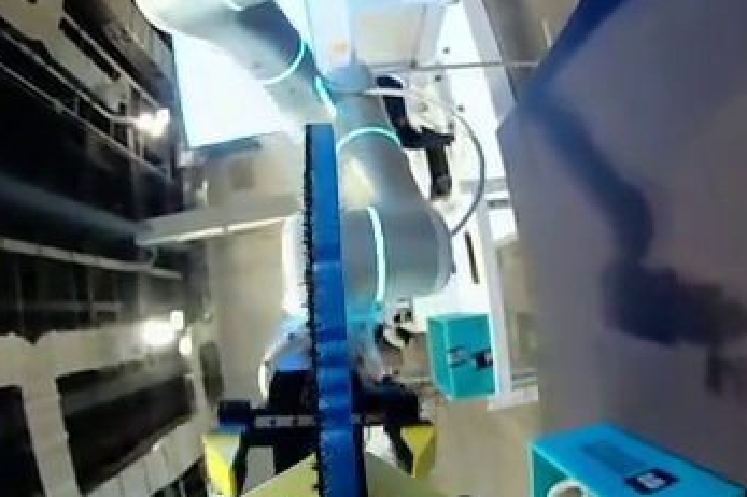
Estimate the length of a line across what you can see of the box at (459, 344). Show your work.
Physical span: about 29.2 cm
Edges: (456, 314), (465, 398)
Span in pixels = sqrt((465 - 456)^2 + (398 - 314)^2) = 84 px
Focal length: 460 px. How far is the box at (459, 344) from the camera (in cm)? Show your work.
Distance from the camera = focal length * physical span / span in pixels = 460 * 29.2 / 84 = 159.9 cm
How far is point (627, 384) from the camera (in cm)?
57.6
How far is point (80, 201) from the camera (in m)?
5.848
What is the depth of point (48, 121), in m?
5.122
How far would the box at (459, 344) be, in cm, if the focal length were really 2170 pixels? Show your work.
Distance from the camera = focal length * physical span / span in pixels = 2170 * 29.2 / 84 = 754.3 cm
